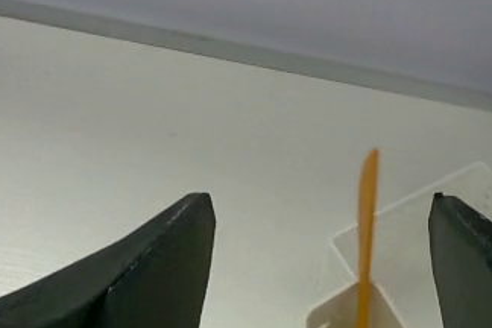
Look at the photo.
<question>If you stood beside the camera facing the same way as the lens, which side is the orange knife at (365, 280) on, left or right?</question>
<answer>right</answer>
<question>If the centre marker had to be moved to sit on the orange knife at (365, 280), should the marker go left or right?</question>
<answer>right</answer>
